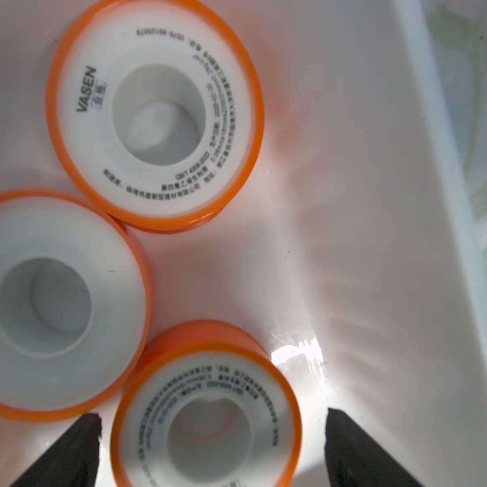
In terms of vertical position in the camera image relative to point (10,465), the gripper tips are further up.
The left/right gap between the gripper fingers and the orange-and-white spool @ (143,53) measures 2.2 cm to the left.
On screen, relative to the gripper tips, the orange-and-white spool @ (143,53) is higher.
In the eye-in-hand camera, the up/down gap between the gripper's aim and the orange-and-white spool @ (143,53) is 10.4 cm up.
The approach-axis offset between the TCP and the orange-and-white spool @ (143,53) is 4.3 cm.
